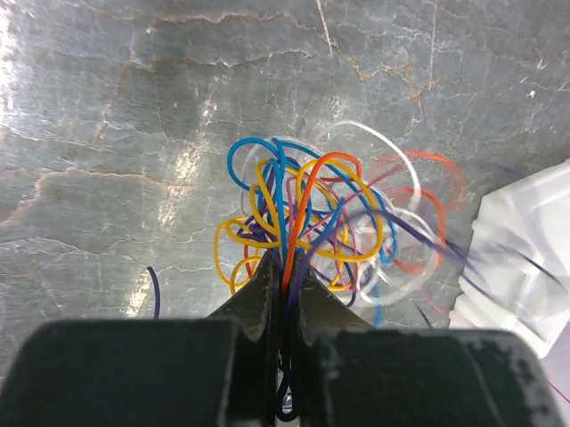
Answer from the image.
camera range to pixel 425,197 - 0.318m
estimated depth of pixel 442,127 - 0.280m
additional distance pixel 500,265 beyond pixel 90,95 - 0.190m
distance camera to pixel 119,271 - 0.228m
